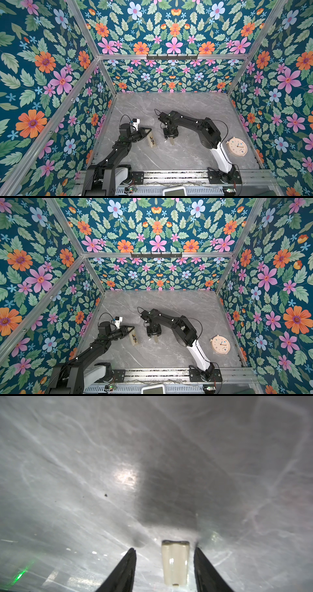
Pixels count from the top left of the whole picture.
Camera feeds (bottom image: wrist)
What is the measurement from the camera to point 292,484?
60 mm

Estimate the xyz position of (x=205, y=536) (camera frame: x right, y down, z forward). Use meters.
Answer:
(0.032, 0.034, 0.087)

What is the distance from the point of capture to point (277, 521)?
7.4 cm

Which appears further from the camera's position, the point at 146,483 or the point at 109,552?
the point at 109,552

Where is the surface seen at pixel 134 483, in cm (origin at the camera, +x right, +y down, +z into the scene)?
(-1.8, -0.4, 6.7)

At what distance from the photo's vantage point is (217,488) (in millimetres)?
65

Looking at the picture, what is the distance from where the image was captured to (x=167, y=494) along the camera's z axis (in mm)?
69

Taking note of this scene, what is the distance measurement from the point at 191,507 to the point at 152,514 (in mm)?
28

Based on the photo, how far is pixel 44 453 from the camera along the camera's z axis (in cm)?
6.1

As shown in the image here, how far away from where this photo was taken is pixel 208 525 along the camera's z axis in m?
0.081

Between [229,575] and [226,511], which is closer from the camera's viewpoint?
[226,511]

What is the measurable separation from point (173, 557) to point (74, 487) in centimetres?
9.3

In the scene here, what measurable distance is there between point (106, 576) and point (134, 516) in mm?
119

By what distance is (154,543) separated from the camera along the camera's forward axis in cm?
9.7

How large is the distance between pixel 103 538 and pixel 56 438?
0.258 feet

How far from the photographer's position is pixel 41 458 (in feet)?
0.206

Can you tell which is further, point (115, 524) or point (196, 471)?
point (115, 524)
